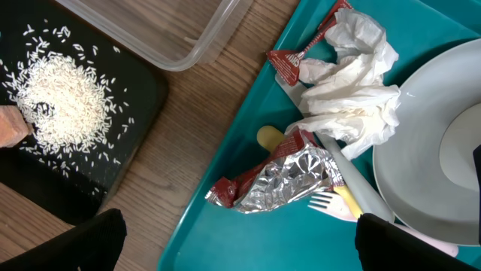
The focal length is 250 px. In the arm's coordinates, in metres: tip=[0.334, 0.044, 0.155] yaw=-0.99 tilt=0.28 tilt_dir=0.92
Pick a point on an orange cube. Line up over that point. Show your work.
Orange cube: pixel (11, 123)
Spot straight below the gripper: (255, 140)
Gap right in the picture ≈ -0.257 m
Gap up in the picture ≈ 0.015 m
Picture right, in the arm's axes = (cos(yaw), sin(yaw)) = (cos(-0.99), sin(-0.99)) = (0.549, -0.836)
Picture up, in the arm's axes = (-sin(yaw), cos(yaw)) = (0.836, 0.549)
Move = gap right × picture right + gap up × picture up = -0.257 × (0.549, -0.836) + 0.015 × (0.836, 0.549) = (-0.129, 0.223) m
Target = tip + move = (0.334, 0.044) + (-0.129, 0.223) = (0.205, 0.267) m
Distance to move = √((-0.129)² + 0.223²) = 0.258 m
Lined up already (within 0.02 m)? 0.258 ≥ 0.02, so no
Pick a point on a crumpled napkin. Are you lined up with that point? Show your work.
Crumpled napkin: pixel (353, 83)
Spot straight below the gripper: (255, 140)
Gap right in the picture ≈ 0.076 m
Gap up in the picture ≈ 0.056 m
Picture right, in the arm's axes = (cos(yaw), sin(yaw)) = (cos(-0.99), sin(-0.99)) = (0.549, -0.836)
Picture up, in the arm's axes = (-sin(yaw), cos(yaw)) = (0.836, 0.549)
Move = gap right × picture right + gap up × picture up = 0.076 × (0.549, -0.836) + 0.056 × (0.836, 0.549) = (0.089, -0.033) m
Target = tip + move = (0.334, 0.044) + (0.089, -0.033) = (0.423, 0.011) m
Distance to move = √(0.089² + (-0.033)²) = 0.095 m
Lined up (within 0.02 m)? 0.095 ≥ 0.02, so no
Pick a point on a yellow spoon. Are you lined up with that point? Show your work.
Yellow spoon: pixel (268, 137)
Spot straight below the gripper: (255, 140)
Gap right in the picture ≈ 0.014 m
Gap up in the picture ≈ 0.004 m
Picture right, in the arm's axes = (cos(yaw), sin(yaw)) = (cos(-0.99), sin(-0.99)) = (0.549, -0.836)
Picture up, in the arm's axes = (-sin(yaw), cos(yaw)) = (0.836, 0.549)
Move = gap right × picture right + gap up × picture up = 0.014 × (0.549, -0.836) + 0.004 × (0.836, 0.549) = (0.011, -0.010) m
Target = tip + move = (0.334, 0.044) + (0.011, -0.010) = (0.345, 0.034) m
Distance to move = √(0.011² + (-0.010)²) = 0.015 m
Lined up (within 0.02 m)? 0.015 < 0.02, so yes
